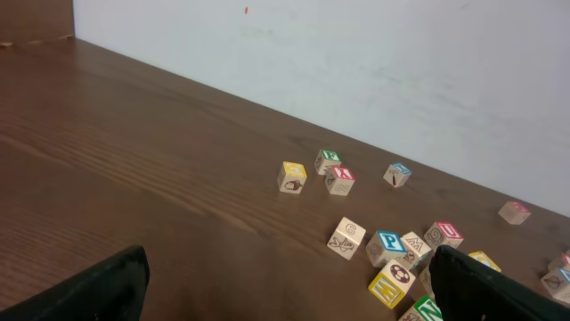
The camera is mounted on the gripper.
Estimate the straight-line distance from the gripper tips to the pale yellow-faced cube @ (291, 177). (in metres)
0.29 metres.
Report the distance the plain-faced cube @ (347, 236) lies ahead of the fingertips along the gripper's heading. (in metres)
0.18 metres.
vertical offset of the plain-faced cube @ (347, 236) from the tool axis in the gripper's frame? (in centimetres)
14 centimetres down.
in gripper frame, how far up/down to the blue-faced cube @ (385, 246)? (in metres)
0.16 metres down.
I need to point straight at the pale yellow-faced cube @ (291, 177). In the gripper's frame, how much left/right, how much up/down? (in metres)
0.01 metres right and 0.12 metres down.
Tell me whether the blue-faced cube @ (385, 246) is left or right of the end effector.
Right.
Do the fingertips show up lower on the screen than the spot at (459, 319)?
No.
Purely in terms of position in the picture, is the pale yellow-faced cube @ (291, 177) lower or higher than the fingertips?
Higher.
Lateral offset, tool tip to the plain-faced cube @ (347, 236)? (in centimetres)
7 centimetres right.
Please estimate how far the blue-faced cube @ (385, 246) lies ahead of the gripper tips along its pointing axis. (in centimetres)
18 centimetres.
